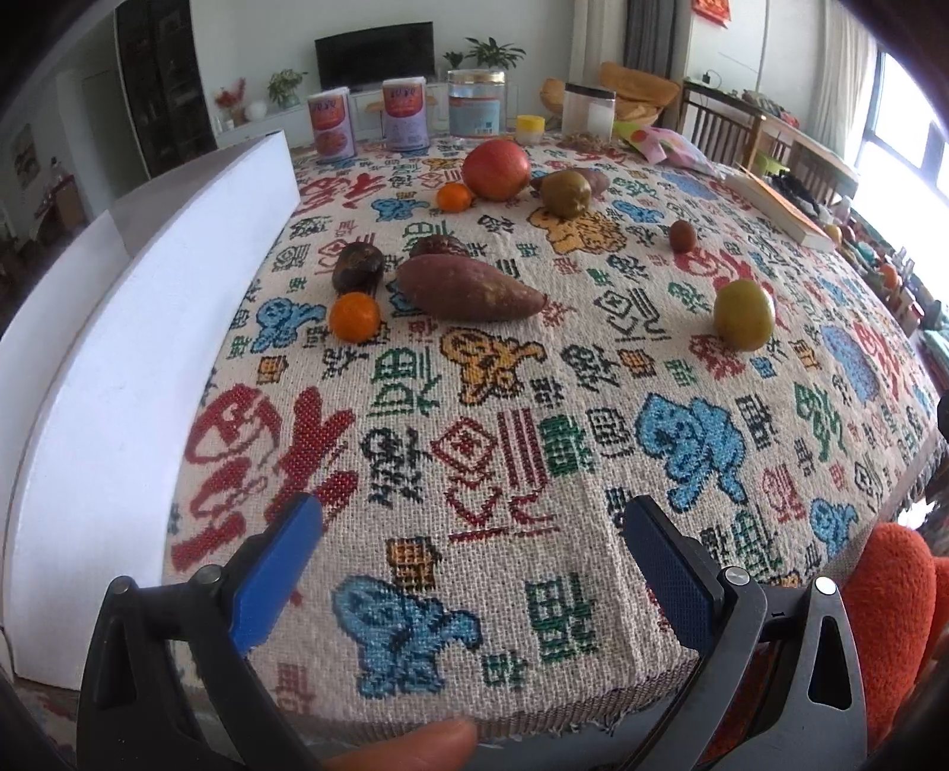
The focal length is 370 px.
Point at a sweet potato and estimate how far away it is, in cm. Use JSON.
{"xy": [466, 289], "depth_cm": 20.7}
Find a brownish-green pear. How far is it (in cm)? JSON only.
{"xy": [567, 193], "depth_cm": 29.3}
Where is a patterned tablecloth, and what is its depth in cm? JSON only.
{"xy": [534, 475], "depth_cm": 16.9}
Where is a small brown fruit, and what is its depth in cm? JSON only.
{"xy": [682, 236], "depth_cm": 28.0}
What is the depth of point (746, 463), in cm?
16.5
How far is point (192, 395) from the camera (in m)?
0.186
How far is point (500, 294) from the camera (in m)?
0.208
